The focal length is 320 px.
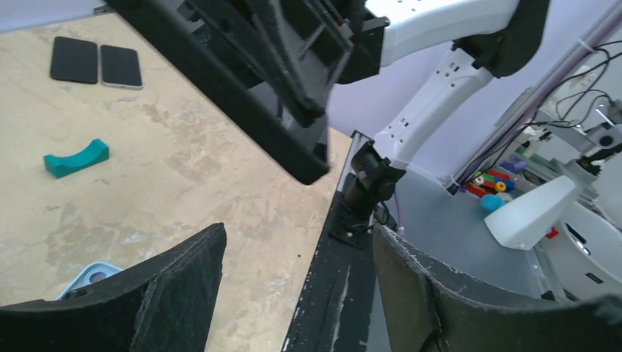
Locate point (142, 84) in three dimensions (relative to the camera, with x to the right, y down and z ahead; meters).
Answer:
(-0.357, -0.194, 0.644)

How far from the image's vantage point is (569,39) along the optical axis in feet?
2.051

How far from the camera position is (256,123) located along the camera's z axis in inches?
4.22

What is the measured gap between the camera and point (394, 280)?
0.358ft

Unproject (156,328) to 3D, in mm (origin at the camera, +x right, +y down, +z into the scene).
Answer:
(-42, 40, 83)

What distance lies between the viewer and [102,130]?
0.521 metres

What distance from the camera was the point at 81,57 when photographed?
617mm

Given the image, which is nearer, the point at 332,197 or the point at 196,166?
the point at 196,166

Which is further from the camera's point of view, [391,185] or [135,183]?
[391,185]

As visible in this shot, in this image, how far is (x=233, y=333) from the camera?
38.6 centimetres

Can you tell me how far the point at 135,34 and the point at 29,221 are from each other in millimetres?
570

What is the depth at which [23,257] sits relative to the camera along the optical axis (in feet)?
1.149

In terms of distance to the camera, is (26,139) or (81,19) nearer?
(26,139)

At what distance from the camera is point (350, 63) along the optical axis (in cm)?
30.7

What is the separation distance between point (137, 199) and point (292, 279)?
25.8 centimetres

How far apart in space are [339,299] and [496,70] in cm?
39.6

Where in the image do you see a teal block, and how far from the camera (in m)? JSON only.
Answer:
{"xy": [75, 158], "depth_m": 0.448}

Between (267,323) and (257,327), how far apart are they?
0.59 inches
